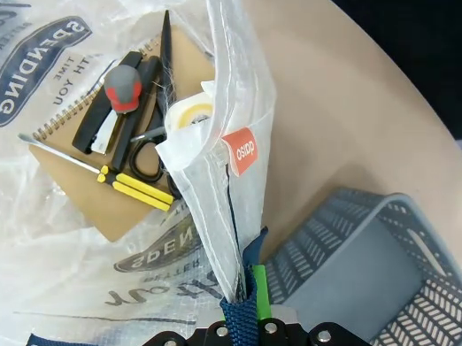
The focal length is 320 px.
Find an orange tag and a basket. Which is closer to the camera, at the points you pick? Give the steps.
Orange tag: pixel (241, 142), depth ≈ 11.4 cm
Basket: pixel (366, 266), depth ≈ 37.9 cm
Comparison: 11.4 < 37.9
Closer to the camera: orange tag
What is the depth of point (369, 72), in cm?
33.4
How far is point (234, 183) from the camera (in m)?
0.11
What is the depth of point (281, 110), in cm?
34.6
